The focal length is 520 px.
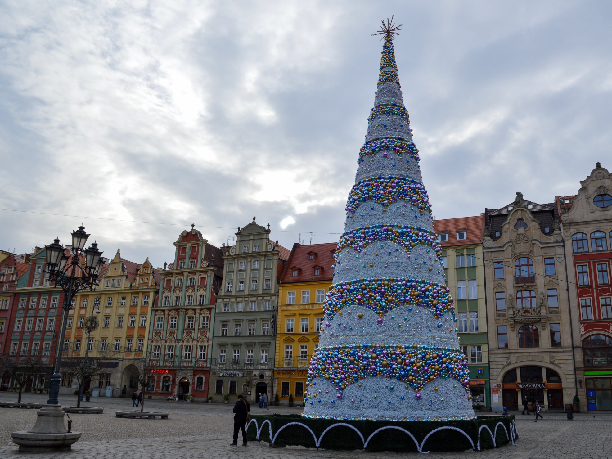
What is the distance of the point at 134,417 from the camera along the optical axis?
24997 millimetres

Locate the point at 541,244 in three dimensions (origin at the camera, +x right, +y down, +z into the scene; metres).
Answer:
(18.39, 1.19, 40.54)

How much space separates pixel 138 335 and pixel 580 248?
41.8 m

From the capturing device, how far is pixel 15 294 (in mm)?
62294

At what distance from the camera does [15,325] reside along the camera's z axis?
6097 cm

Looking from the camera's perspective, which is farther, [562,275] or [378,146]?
[562,275]

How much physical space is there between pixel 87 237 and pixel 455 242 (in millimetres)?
35085

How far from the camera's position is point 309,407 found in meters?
14.2

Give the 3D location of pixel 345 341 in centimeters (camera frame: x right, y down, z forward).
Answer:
(107, 299, 1392)

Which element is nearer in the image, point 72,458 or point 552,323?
point 72,458

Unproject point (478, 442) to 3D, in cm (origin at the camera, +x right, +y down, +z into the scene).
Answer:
(419, 518, 1264)

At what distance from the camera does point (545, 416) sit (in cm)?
3369

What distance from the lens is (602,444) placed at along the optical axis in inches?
592

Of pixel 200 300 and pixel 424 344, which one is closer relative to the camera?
pixel 424 344

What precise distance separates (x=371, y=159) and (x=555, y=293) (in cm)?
2952

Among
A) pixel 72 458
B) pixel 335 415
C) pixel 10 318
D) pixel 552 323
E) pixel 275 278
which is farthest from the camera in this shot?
pixel 10 318

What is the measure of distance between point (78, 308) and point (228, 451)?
5174 centimetres

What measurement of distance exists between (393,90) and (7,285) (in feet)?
201

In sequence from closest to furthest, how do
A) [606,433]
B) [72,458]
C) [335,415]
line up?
[72,458] → [335,415] → [606,433]

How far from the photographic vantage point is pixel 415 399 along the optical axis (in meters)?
13.0

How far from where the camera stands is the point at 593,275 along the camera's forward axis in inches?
1513

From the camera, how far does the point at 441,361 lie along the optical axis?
13425 millimetres

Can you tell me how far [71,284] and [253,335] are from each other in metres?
35.5
